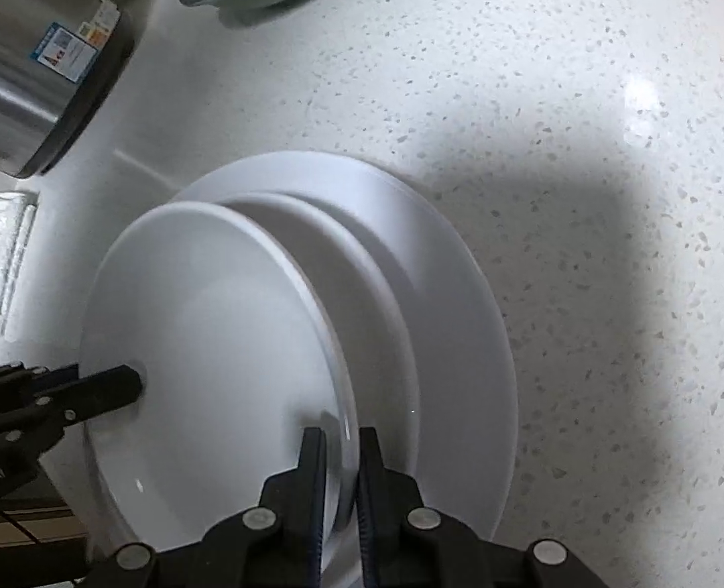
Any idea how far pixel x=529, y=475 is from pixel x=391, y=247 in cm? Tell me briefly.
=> Just about 8.8cm.
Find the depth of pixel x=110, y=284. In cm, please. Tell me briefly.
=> Approximately 16.6cm.
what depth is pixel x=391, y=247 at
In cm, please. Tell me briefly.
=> About 13.6cm from the camera.
